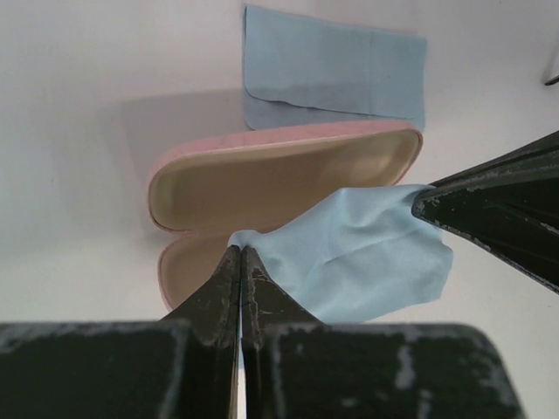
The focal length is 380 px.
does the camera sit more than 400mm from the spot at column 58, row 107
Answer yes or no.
no

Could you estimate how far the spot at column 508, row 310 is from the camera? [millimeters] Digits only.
311

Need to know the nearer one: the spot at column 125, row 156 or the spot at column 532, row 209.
spot at column 532, row 209

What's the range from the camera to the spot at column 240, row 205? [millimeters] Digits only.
218

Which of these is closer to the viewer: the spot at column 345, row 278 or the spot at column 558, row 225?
spot at column 558, row 225

